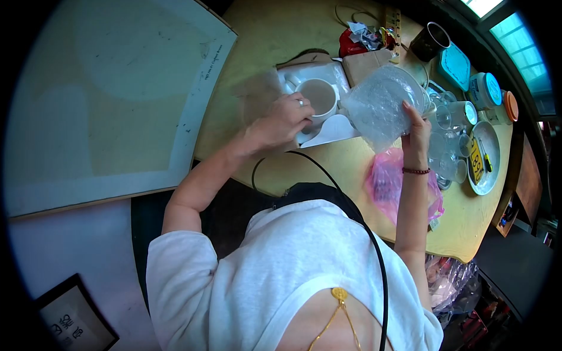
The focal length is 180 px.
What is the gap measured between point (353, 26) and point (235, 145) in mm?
366

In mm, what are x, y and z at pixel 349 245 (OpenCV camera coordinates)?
(96, 99, 232)

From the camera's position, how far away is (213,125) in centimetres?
58.7

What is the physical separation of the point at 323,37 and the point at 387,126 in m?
0.426

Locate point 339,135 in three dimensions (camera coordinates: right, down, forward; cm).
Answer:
(11.3, -7.8, 33.5)

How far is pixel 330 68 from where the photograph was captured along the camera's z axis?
0.345m

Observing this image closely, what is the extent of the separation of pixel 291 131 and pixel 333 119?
92 millimetres

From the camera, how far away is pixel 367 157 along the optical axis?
522 mm

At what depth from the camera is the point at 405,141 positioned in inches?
11.48

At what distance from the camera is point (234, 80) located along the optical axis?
543mm

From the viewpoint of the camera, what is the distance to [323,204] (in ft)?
1.164

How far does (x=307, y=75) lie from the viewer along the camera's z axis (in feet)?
1.135

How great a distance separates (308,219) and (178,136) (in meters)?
0.484

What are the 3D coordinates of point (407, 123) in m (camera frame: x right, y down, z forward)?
(0.236, -0.097, 0.271)

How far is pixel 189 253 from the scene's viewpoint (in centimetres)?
19.6

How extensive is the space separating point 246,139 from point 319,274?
222 mm

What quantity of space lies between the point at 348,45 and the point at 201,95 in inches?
18.05

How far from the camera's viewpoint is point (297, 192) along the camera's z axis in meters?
0.420
